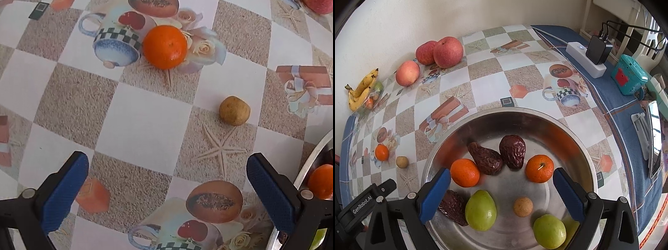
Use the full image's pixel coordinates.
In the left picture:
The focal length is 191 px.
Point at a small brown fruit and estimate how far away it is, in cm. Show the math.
Pixel: (234, 110)
Opposite edges: (227, 124), (240, 98)
Apparent size = sqrt((240 - 227)**2 + (124 - 98)**2) = 29 px
Real size ~ 2.4 cm
Distance = focal length * real size / apparent size = 191 * 2.4 / 29 = 15.8 cm
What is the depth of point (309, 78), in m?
0.18
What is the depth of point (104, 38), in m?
0.17
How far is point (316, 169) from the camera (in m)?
0.15
